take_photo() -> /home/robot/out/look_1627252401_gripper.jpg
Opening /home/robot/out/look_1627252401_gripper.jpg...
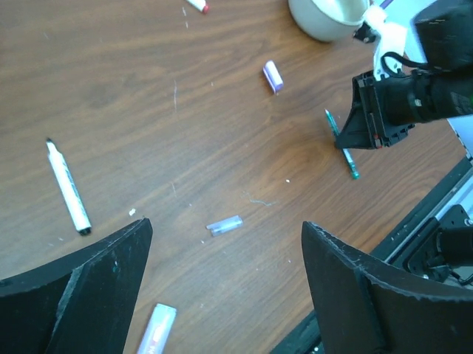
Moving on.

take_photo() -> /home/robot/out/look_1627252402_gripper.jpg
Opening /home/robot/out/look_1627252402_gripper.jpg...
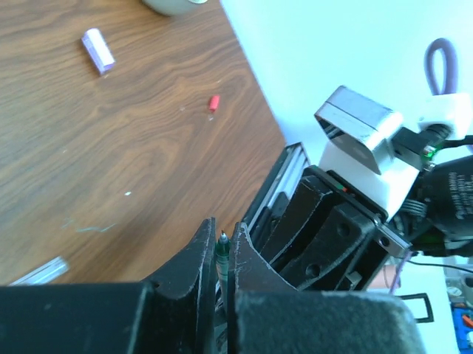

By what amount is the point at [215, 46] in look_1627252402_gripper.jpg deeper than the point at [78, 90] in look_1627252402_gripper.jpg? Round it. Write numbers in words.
twenty-four centimetres
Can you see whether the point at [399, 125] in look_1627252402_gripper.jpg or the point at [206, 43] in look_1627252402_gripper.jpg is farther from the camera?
the point at [206, 43] in look_1627252402_gripper.jpg
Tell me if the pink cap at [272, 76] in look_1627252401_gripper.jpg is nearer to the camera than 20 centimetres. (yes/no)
no
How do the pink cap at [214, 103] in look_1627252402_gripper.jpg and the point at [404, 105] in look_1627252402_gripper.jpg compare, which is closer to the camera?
the pink cap at [214, 103] in look_1627252402_gripper.jpg
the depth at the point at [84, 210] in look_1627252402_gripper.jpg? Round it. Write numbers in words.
twenty-eight centimetres
